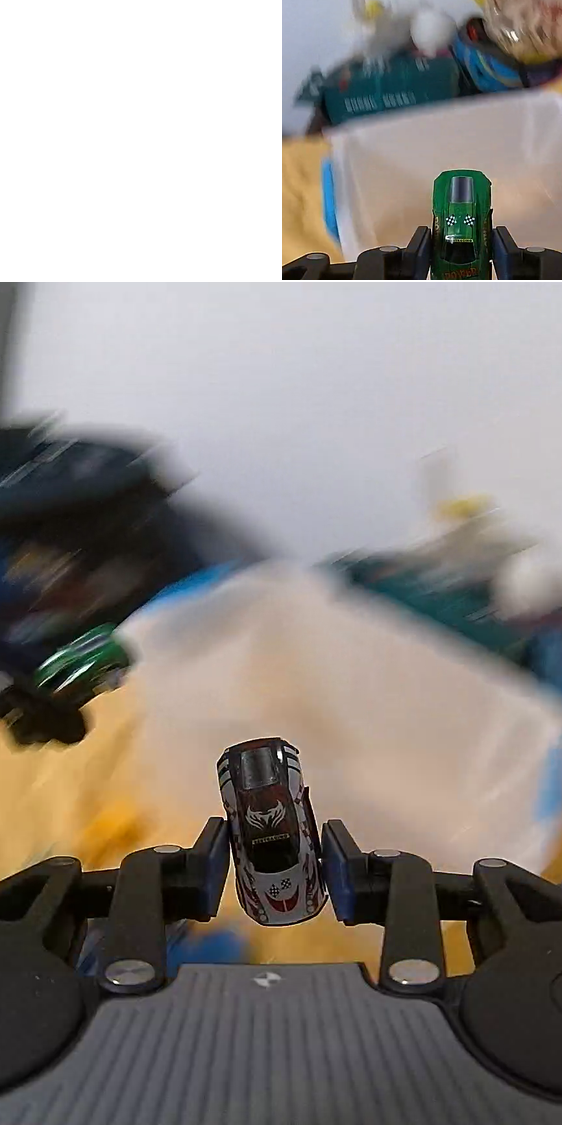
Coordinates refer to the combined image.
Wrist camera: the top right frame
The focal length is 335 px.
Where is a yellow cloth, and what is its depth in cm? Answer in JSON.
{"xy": [284, 191], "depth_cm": 40.9}
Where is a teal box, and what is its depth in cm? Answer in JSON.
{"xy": [391, 93], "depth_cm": 59.3}
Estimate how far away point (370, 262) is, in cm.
9.2
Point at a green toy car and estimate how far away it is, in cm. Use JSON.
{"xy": [460, 240], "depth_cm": 12.6}
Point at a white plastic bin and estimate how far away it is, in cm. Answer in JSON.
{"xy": [382, 173], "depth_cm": 35.1}
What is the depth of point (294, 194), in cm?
40.8
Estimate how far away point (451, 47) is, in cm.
64.1
